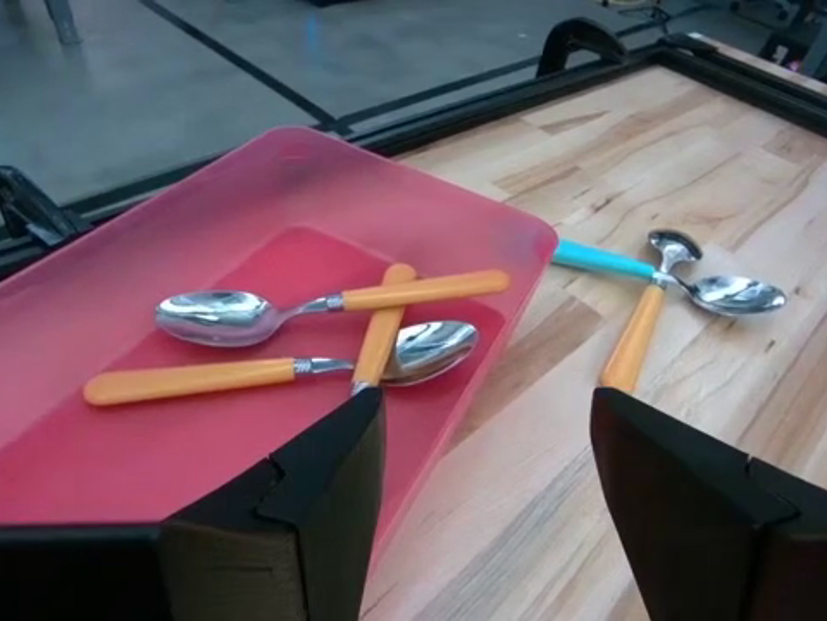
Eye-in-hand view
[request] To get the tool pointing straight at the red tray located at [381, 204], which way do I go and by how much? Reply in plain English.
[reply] About 46 mm left and 2 mm up.
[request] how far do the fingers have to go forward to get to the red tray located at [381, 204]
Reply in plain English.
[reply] 255 mm along the approach axis.
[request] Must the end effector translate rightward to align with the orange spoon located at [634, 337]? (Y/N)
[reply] Y
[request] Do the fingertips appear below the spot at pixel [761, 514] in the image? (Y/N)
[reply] N.
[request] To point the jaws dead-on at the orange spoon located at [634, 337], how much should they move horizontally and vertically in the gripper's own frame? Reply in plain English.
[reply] Aligning the claw with the orange spoon located at [634, 337] in the gripper's own frame takes 108 mm right and 72 mm down.
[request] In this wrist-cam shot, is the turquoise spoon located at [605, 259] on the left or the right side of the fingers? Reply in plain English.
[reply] I'd say right.
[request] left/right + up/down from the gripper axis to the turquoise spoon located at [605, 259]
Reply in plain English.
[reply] It's 103 mm right and 39 mm down in the gripper's frame.
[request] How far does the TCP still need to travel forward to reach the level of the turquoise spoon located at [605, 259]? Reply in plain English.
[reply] Something like 275 mm.
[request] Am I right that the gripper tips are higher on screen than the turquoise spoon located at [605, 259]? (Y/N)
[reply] N.
